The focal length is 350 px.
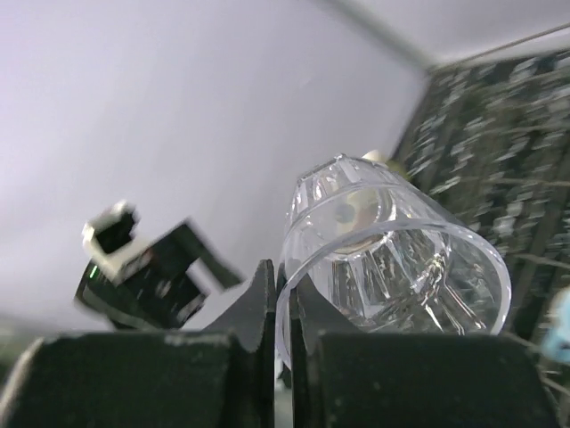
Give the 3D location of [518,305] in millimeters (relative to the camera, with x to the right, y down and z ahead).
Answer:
(328, 125, 492)

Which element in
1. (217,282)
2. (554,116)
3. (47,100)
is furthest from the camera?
(47,100)

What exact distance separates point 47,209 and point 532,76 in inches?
40.44

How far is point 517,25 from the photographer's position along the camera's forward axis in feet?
2.045

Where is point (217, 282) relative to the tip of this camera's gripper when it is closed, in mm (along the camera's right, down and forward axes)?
(-80, 55, 253)

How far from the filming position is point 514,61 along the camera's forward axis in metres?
0.663

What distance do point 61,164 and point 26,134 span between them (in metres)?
0.087

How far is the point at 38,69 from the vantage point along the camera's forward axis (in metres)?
0.716

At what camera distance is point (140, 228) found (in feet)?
2.822

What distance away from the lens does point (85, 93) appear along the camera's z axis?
29.55 inches

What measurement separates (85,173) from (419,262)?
82.8 centimetres

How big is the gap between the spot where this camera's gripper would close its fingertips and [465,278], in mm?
75

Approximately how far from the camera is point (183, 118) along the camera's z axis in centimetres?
82.2

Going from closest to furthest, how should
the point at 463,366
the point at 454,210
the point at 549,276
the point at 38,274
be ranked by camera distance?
the point at 463,366 → the point at 549,276 → the point at 454,210 → the point at 38,274

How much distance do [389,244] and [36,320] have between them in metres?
0.974

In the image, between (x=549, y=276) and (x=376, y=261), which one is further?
(x=549, y=276)

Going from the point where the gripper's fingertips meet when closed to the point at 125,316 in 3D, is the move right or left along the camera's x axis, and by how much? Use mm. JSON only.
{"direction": "left", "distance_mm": 173}

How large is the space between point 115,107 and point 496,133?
78.9cm

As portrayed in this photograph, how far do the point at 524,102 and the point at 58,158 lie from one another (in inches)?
37.22

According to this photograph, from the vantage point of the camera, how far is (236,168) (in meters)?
0.890

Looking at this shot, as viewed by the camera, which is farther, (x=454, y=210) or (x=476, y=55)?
(x=476, y=55)

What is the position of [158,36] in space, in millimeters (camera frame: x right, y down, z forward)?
(-288, -401, 763)

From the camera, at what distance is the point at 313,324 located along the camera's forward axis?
3.08 inches

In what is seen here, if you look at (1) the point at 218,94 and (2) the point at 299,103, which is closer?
(1) the point at 218,94

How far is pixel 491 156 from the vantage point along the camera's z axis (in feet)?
2.062

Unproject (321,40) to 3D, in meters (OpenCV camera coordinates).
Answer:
(0.081, -0.442, 0.866)

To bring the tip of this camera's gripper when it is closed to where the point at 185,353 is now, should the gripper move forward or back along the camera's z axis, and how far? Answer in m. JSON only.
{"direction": "back", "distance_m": 0.117}
